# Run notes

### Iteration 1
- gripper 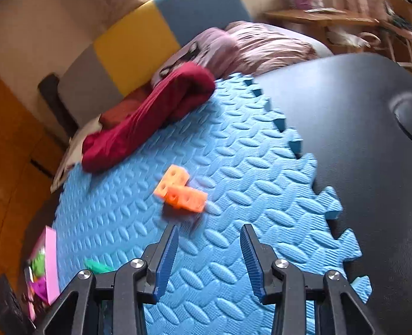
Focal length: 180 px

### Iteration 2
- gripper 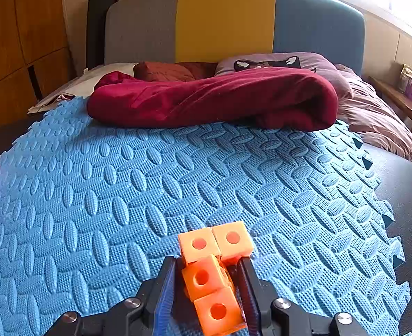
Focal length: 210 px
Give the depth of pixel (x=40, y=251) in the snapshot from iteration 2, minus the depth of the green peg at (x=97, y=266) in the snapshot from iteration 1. -3.3 centimetres
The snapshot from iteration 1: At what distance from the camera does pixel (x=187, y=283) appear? Roughly 14.6 centimetres
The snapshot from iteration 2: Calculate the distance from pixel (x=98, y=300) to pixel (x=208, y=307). Roughly 7.1 centimetres
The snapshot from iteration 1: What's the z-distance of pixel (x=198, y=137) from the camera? Roughly 26.4 centimetres
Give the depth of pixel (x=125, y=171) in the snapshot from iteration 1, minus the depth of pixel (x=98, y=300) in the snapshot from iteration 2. 19.7 centimetres
